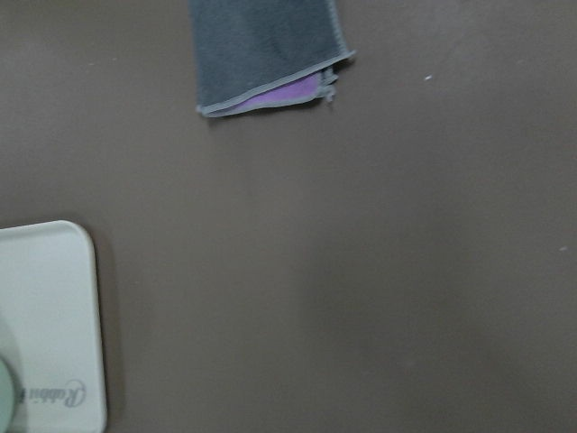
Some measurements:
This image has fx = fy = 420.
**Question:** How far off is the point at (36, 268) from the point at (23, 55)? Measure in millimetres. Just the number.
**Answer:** 219

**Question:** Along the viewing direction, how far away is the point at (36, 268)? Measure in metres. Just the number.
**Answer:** 0.419

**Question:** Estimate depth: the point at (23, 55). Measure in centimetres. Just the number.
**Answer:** 42.8

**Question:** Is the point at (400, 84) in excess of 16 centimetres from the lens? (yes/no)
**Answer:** yes

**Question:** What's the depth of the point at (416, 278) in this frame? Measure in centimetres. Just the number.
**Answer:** 31.8

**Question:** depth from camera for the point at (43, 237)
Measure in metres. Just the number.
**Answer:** 0.416

